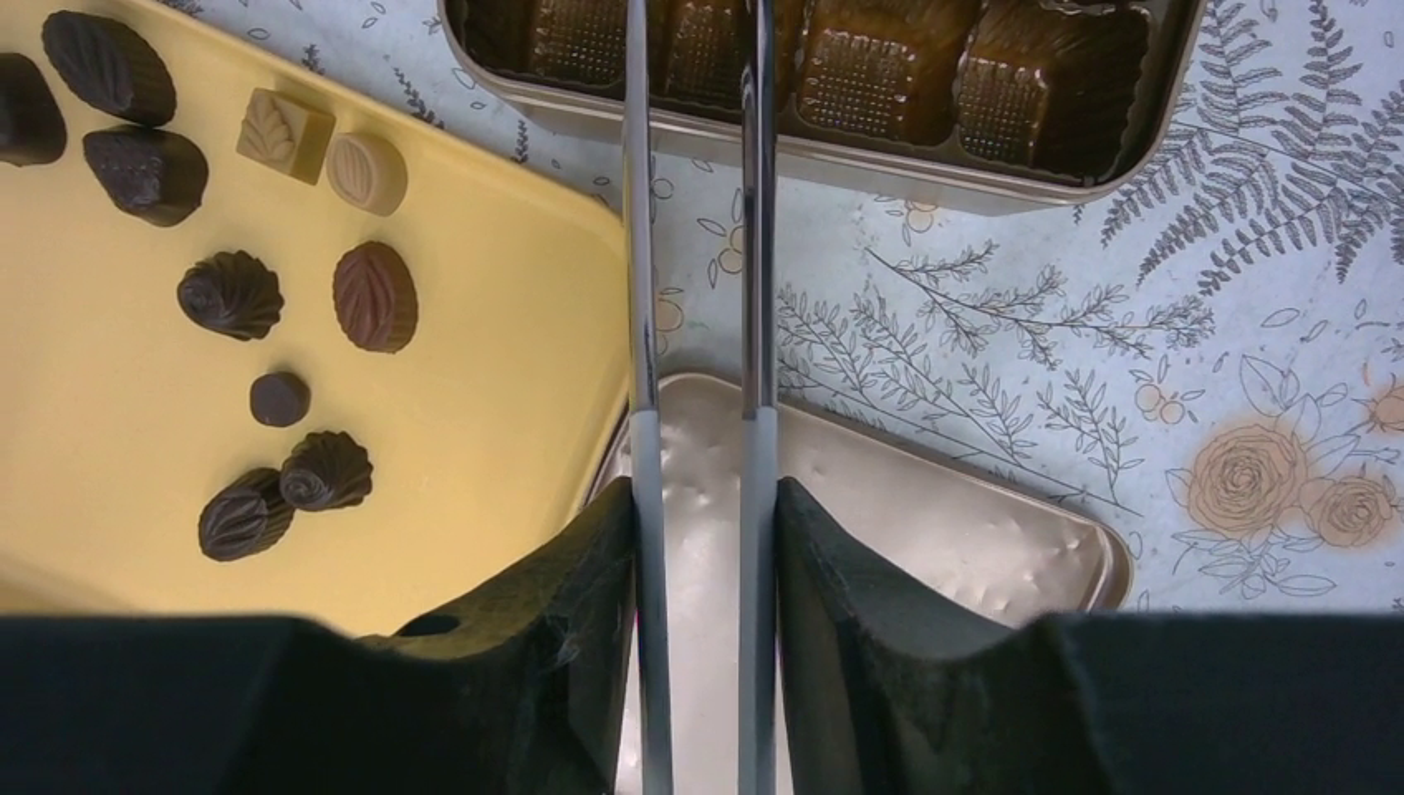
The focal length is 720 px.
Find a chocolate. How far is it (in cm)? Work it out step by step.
Pixel: (225, 293)
Edge pixels: (214, 331), (251, 257)
Apparent size = sqrt((251 - 214)^2 + (331 - 257)^2) = 83 px
Physical size ≈ 2.7 cm
Distance = focal length * physical size / apparent size = 720 * 2.7 / 83 = 23.4 cm
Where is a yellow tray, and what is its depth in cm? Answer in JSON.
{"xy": [480, 413], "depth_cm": 25.0}
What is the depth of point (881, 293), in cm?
24.1
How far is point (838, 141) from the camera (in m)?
0.18
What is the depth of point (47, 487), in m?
0.26
